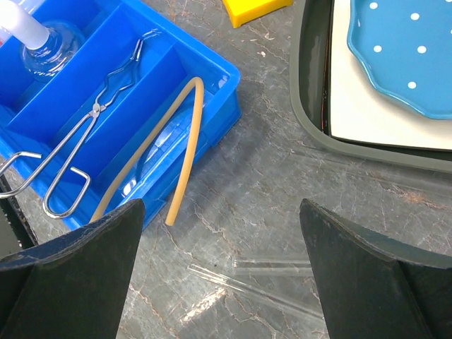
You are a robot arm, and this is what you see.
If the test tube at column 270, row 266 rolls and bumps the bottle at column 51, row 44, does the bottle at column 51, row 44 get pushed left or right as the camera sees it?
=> Left
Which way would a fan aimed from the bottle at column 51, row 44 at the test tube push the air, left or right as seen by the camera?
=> Right
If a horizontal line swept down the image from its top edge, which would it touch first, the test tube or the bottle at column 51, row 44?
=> The bottle
